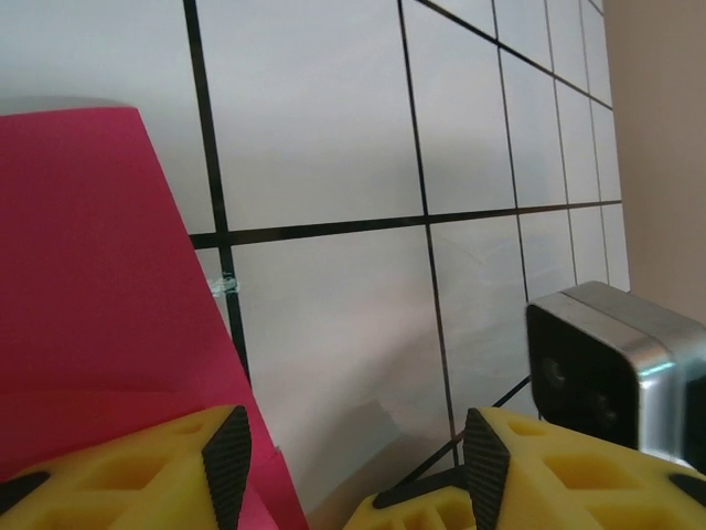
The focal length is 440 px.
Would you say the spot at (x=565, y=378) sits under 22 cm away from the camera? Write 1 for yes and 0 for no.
1

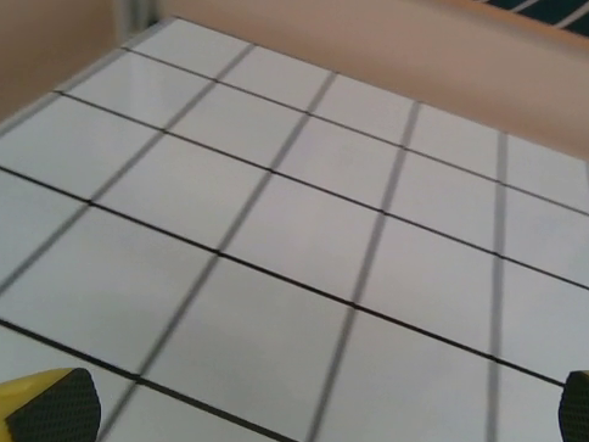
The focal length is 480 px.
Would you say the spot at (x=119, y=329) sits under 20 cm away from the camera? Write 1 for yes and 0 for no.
0

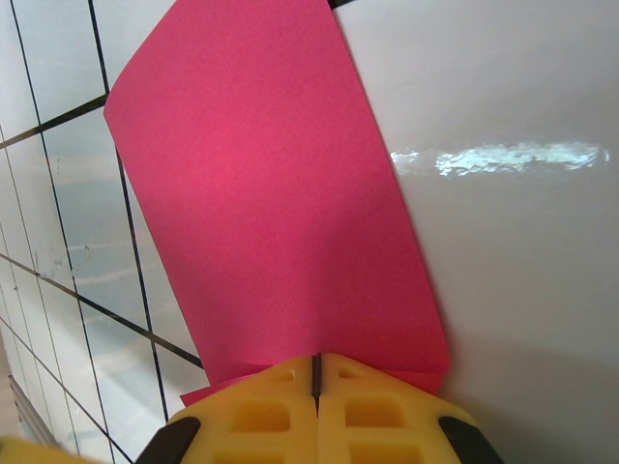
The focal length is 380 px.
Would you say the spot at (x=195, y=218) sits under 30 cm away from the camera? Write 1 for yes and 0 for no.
1

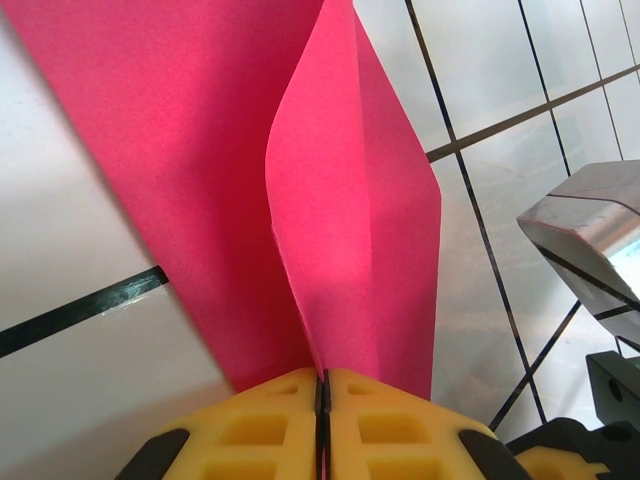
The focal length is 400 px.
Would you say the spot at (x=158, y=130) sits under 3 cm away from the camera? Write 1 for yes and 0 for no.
0

